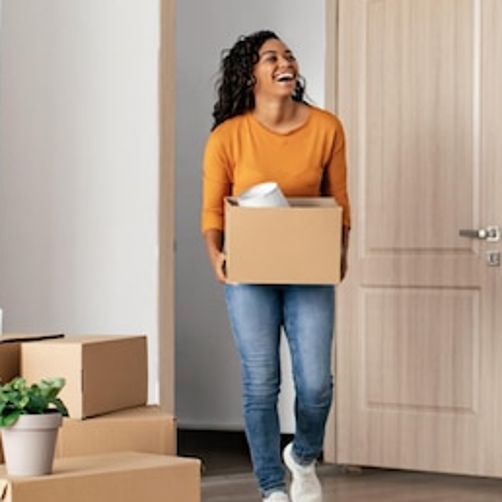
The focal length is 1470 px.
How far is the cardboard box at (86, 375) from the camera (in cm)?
319.7
